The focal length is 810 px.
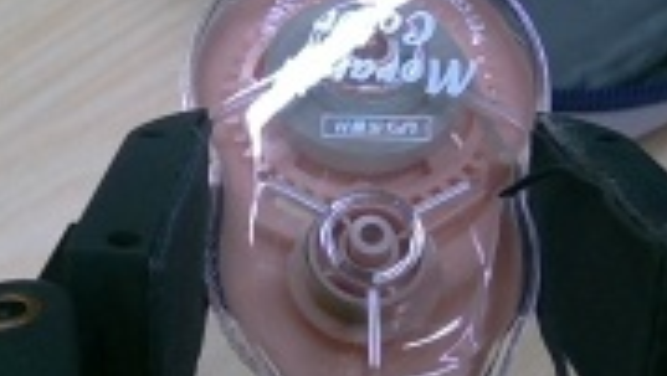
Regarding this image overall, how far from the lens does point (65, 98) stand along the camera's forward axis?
8.71 inches

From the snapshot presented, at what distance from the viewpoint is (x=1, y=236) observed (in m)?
0.198

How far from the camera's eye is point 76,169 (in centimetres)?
20.9

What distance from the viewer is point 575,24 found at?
0.224 meters
